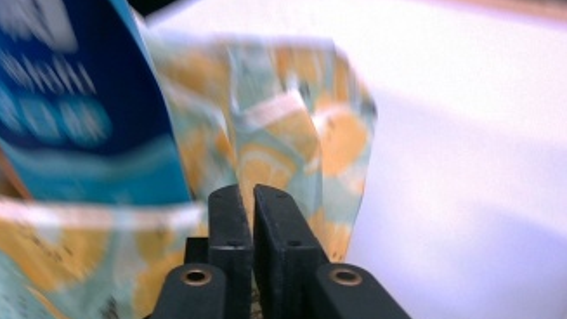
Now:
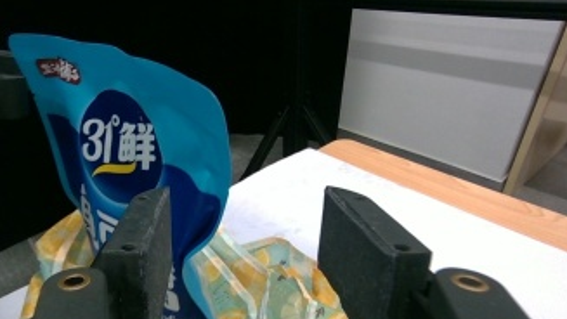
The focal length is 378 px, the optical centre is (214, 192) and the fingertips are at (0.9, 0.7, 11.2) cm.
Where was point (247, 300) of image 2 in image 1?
[202, 110]
